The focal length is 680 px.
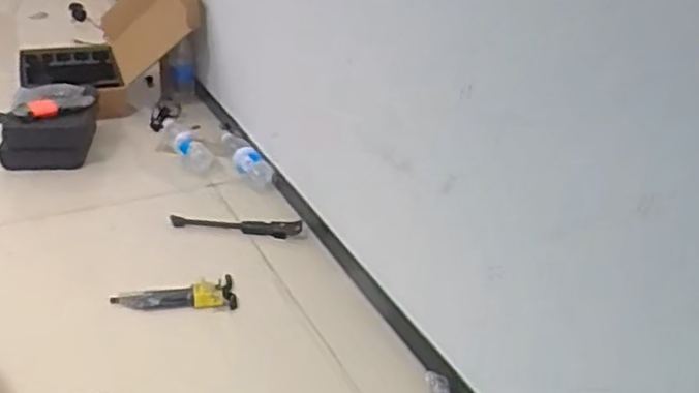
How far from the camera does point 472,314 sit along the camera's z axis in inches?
38.68

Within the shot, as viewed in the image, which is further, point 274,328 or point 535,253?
point 274,328

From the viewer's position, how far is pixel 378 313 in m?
1.13

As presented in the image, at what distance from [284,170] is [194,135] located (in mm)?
376

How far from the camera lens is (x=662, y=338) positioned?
762mm

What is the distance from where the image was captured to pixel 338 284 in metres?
1.19

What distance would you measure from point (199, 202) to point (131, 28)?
31.10 inches

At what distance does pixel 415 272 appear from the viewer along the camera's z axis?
3.489ft

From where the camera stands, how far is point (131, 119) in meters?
1.82

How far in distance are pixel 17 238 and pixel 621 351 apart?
113.0 cm

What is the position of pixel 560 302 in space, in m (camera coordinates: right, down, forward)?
(0.265, 0.133, 0.856)

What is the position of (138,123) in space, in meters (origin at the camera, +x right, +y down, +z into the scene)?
(-0.560, -0.193, 1.808)

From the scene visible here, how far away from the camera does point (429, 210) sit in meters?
1.01

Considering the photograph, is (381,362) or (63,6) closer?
(381,362)

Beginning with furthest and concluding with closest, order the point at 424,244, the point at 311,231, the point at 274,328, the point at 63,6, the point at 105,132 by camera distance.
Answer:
the point at 63,6, the point at 105,132, the point at 311,231, the point at 274,328, the point at 424,244

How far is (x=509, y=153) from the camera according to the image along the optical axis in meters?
0.85

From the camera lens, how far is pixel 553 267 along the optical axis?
2.789ft

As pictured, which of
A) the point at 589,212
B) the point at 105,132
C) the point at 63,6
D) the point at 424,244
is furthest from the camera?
the point at 63,6

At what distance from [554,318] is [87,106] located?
3.761ft

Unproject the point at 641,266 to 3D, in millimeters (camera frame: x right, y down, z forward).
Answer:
(325, 78, 759)

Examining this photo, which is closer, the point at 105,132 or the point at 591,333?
the point at 591,333

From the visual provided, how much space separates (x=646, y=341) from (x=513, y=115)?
0.991ft

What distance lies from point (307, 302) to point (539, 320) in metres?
0.43
